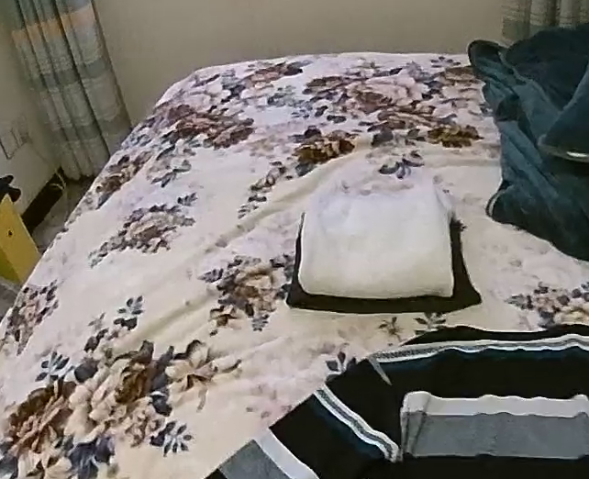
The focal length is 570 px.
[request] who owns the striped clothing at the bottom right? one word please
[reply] unknown
[request] Work out how far the spot at column 357, row 371 is from the camera's viewpoint. Measure in cm. Format: JSON
[reply] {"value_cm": 81.7}
[request] What's the front-to-back distance from the folded white garment at pixel column 376, row 246 to the spot at column 565, row 22, relative to the camera? Measure in cm. Format: JSON
[reply] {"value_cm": 65.3}
[request] 44 cm: is the spot at column 211, row 266 farther than that from the camera? Format: JSON
[reply] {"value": true}
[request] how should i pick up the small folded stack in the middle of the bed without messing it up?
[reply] slide a support under the whole stack and lift it slowly while keeping it level.
[request] How far from the camera would you say the spot at column 585, row 310 is? Measure in cm. Format: JSON
[reply] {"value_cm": 83.8}
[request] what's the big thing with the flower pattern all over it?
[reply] it's a floral cover spread over the bed.
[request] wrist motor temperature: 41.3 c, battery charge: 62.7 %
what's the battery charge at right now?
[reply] 62.7 %
